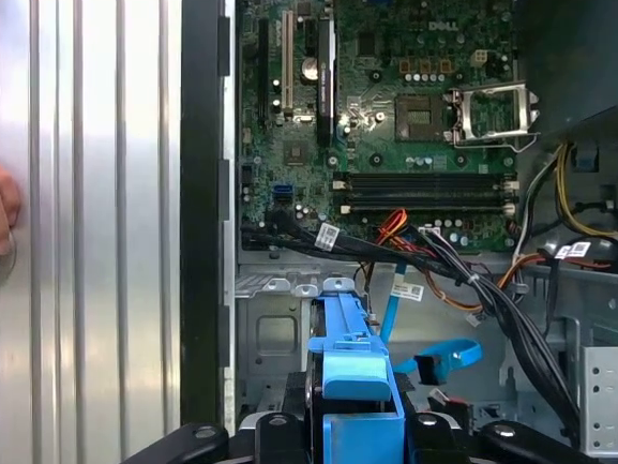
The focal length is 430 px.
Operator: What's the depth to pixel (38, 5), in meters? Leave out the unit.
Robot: 0.394
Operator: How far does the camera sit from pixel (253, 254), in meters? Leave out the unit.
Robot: 0.381
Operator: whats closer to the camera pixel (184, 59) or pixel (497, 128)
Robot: pixel (184, 59)
